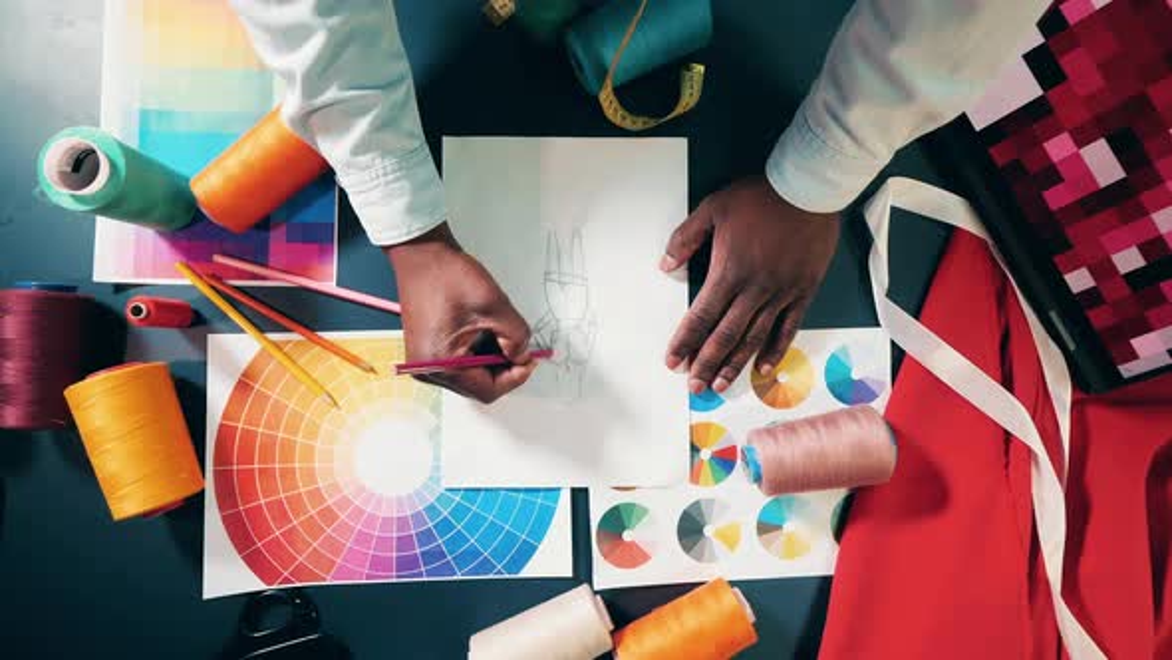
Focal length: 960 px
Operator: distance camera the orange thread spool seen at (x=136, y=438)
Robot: The photo places the orange thread spool seen at (x=136, y=438) at a depth of 75.9 centimetres.
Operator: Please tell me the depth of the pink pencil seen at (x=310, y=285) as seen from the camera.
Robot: The depth of the pink pencil seen at (x=310, y=285) is 80.9 centimetres.
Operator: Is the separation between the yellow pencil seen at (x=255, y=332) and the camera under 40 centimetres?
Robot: No.
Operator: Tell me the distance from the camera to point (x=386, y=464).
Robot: In this image, the depth of point (x=386, y=464) is roughly 82.1 centimetres.
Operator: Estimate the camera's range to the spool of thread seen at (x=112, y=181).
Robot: From the lens, the spool of thread seen at (x=112, y=181) is about 72.0 centimetres away.
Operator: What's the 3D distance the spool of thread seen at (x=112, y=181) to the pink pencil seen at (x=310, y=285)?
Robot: The distance of the spool of thread seen at (x=112, y=181) from the pink pencil seen at (x=310, y=285) is about 16.9 centimetres.
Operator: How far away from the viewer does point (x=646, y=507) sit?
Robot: The distance from the camera to point (x=646, y=507) is 82.4 centimetres.
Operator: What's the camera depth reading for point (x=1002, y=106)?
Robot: In this image, the depth of point (x=1002, y=106) is roughly 77.9 centimetres.
